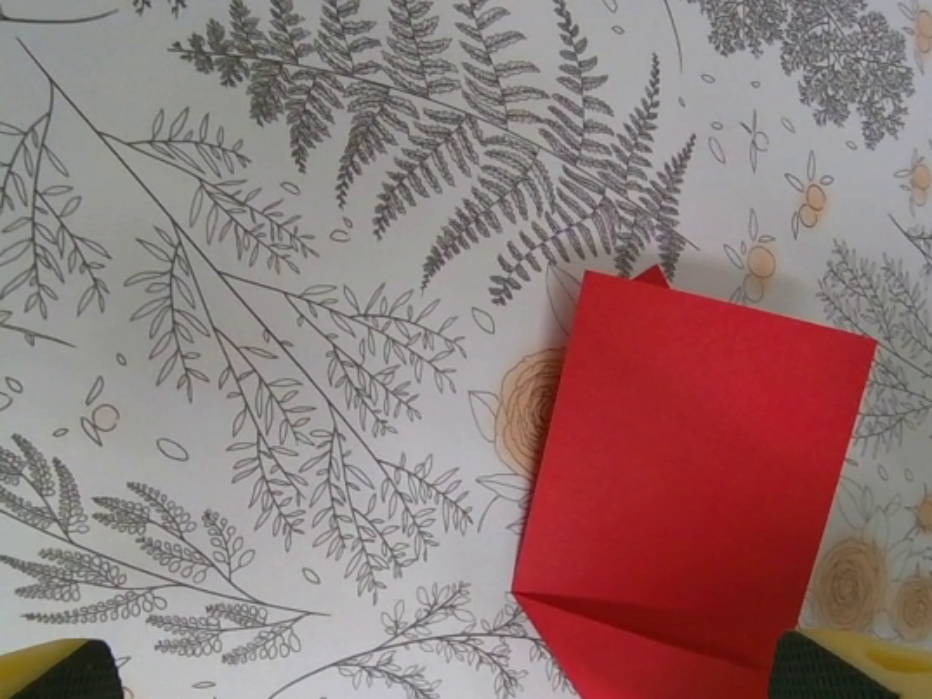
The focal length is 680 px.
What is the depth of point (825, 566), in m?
0.249
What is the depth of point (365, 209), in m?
0.179
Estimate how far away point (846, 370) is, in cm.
17.9
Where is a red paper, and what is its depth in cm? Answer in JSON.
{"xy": [703, 420], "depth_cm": 18.7}
